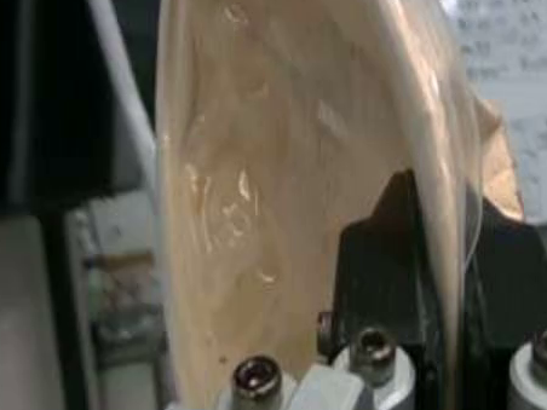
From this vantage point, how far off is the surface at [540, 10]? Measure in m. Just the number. 2.37
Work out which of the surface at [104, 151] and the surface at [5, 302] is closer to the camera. surface at [5, 302]
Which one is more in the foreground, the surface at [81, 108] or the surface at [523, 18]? surface at [81, 108]
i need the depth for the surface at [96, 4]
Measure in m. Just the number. 1.16
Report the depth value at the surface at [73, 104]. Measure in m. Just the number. 1.21
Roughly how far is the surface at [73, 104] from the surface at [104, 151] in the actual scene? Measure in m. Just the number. 0.14
